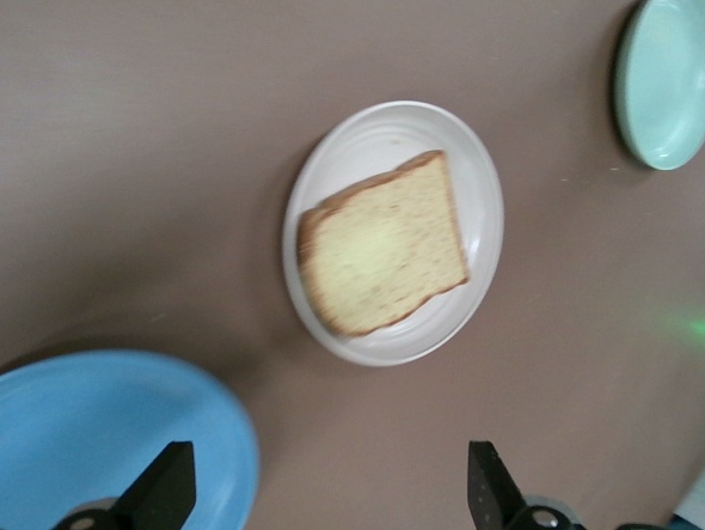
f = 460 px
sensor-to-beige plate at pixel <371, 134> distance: 344 mm
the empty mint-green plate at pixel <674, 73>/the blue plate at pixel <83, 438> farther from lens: The empty mint-green plate
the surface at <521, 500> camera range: 114 mm
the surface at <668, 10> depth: 496 mm
